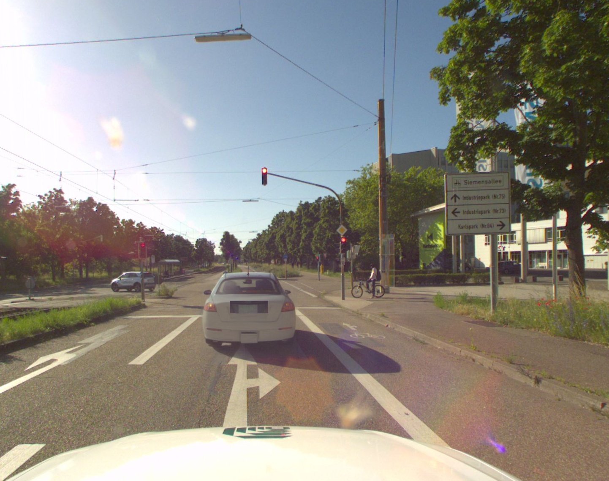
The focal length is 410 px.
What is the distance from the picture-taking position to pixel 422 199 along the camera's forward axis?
5733cm

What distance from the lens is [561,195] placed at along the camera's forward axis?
46.4ft

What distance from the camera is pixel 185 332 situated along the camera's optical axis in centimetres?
981

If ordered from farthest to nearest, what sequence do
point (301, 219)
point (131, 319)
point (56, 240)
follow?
point (301, 219), point (56, 240), point (131, 319)

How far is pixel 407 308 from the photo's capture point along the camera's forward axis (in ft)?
50.8

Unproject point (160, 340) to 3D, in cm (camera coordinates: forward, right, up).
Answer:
(863, -323, -219)

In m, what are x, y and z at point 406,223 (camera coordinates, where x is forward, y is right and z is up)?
(63.58, 14.65, 2.27)

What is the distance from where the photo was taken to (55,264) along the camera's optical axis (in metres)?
54.2

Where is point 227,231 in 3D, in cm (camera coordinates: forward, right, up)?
(5784, -1136, 115)

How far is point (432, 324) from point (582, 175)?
7.24m

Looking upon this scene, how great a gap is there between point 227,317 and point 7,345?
4502 millimetres

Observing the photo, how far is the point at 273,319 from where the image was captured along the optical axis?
7.69 metres

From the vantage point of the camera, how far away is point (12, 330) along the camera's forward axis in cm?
799

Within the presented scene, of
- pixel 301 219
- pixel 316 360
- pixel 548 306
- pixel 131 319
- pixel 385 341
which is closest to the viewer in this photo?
pixel 316 360

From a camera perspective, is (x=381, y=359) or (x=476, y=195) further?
(x=476, y=195)

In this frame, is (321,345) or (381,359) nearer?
(381,359)

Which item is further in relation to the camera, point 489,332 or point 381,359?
point 489,332

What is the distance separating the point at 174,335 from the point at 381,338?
4810mm

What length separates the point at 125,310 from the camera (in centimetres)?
1468

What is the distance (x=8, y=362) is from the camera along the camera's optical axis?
638 centimetres

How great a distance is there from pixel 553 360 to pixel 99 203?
73235 mm

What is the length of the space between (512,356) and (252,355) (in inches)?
162

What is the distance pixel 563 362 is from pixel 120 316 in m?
12.4
